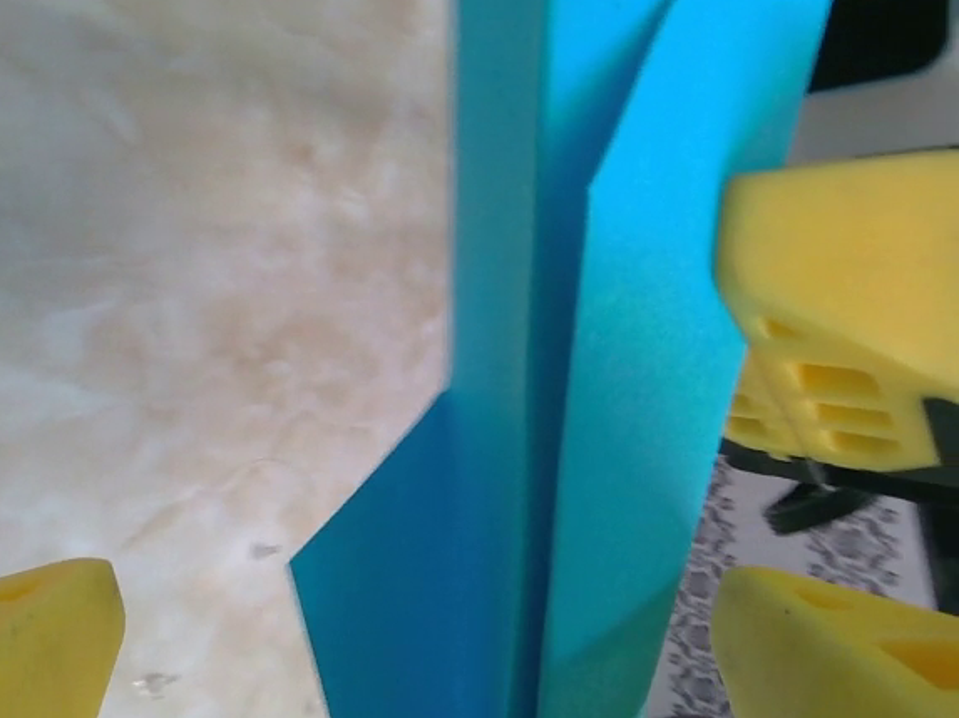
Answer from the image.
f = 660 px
the paper seen at (558, 367) in-plane gripper correction - 1.4 cm right; 4.2 cm up
the paper seen at (558, 367) camera distance - 6.6 cm
